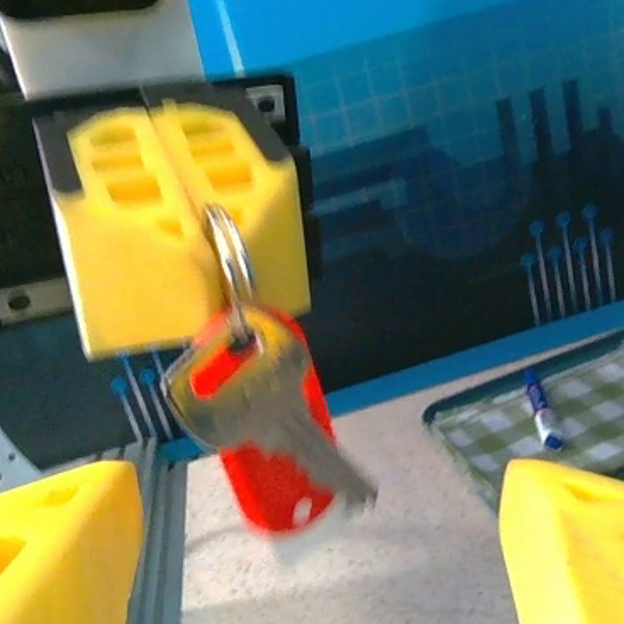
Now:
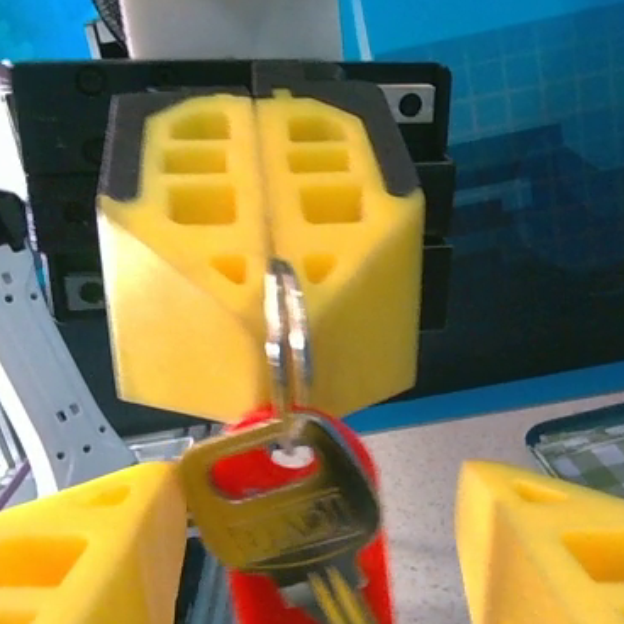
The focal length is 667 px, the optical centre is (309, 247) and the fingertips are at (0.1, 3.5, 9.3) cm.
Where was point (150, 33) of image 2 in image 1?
[40, 70]
